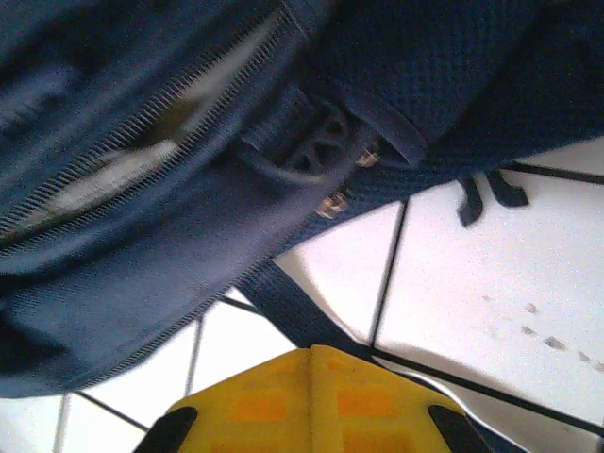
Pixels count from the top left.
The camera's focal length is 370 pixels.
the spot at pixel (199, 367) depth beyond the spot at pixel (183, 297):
8.8 cm
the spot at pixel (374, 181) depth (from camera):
15.0 cm
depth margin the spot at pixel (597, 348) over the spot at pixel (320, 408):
8.9 cm
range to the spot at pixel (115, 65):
9.4 cm
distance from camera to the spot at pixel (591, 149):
15.1 cm
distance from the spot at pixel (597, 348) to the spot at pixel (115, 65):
20.0 cm
